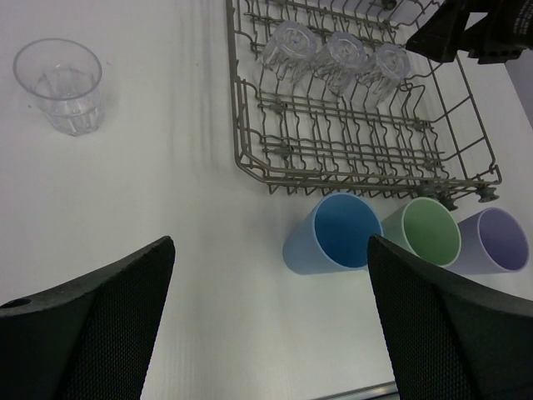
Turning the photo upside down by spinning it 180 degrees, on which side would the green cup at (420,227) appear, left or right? left
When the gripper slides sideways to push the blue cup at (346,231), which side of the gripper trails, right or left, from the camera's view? left
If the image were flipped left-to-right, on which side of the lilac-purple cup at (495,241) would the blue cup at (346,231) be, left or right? right
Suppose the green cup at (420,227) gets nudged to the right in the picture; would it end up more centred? no
